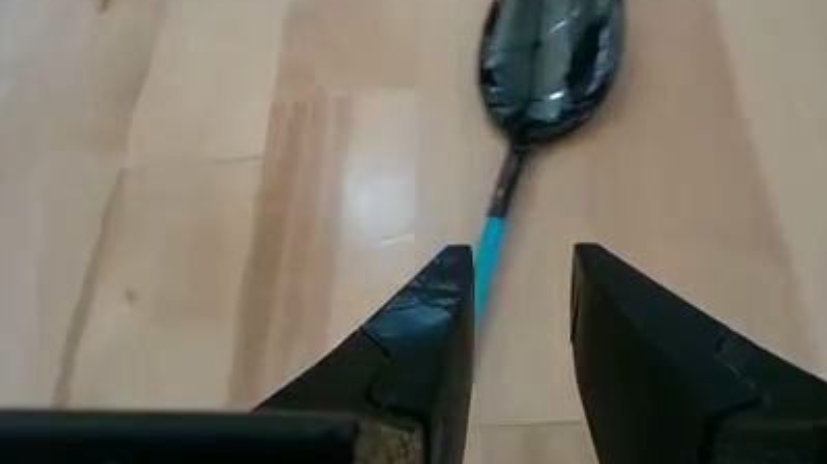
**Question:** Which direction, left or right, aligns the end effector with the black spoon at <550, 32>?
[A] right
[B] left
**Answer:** [A] right

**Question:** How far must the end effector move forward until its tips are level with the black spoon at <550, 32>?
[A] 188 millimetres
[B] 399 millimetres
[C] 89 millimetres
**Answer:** [C] 89 millimetres

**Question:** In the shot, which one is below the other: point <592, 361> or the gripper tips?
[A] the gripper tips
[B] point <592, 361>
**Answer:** [B] point <592, 361>

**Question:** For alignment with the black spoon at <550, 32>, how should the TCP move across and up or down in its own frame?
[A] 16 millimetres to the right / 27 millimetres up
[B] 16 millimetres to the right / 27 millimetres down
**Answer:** [A] 16 millimetres to the right / 27 millimetres up

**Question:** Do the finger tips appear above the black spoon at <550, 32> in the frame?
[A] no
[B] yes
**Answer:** [A] no

